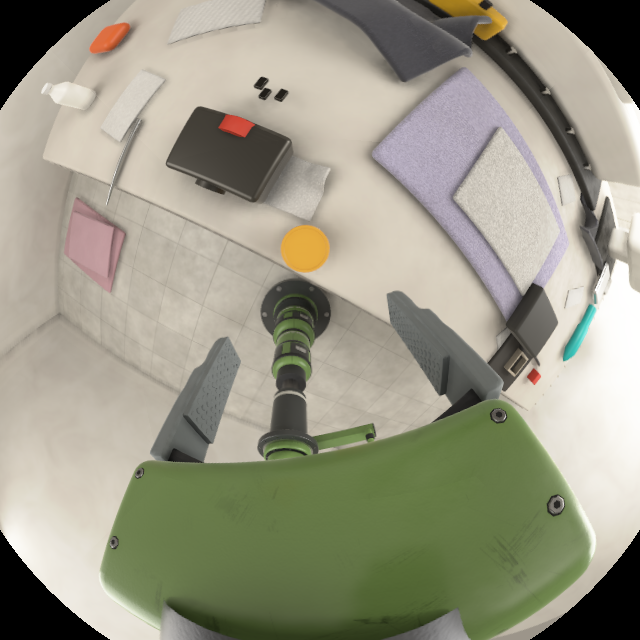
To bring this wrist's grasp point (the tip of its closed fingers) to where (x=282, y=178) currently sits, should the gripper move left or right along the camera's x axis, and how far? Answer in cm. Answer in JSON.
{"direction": "left", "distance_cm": 7.0}

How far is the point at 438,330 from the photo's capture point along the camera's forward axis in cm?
8.9

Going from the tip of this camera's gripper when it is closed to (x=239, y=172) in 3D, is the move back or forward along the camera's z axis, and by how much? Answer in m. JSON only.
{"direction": "forward", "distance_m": 0.182}

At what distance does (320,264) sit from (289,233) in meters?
0.08

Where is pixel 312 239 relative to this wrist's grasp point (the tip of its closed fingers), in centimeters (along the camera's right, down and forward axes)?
(-0.7, -15.4, 25.8)

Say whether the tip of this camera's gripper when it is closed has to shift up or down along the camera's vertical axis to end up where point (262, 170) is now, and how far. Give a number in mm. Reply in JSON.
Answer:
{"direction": "up", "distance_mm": 264}

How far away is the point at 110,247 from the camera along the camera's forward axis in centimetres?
103.4

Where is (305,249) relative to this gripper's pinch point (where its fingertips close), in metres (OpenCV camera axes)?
(-0.020, -0.137, 0.266)

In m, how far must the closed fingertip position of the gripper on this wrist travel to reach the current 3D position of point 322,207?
0.39

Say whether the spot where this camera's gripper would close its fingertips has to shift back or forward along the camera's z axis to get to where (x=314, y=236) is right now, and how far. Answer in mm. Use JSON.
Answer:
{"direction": "forward", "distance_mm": 256}

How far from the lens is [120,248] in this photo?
1.08 metres

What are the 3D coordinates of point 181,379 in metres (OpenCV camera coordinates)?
(-1.122, 0.482, 1.595)

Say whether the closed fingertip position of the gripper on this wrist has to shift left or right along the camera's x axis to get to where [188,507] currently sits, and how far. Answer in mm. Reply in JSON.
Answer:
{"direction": "left", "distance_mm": 22}

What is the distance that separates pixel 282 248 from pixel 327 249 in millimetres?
83

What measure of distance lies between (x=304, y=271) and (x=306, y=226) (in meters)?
0.09

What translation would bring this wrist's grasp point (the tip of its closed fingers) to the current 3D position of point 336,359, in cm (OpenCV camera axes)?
(12.1, 26.7, 143.3)

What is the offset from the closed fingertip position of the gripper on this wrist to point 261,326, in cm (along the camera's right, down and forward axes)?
(-36.4, 3.5, 128.5)

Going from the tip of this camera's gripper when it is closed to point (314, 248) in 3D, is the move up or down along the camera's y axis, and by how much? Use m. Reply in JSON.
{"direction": "up", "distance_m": 0.138}

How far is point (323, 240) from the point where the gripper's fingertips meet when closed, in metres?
0.30

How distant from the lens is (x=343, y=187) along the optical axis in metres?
0.43
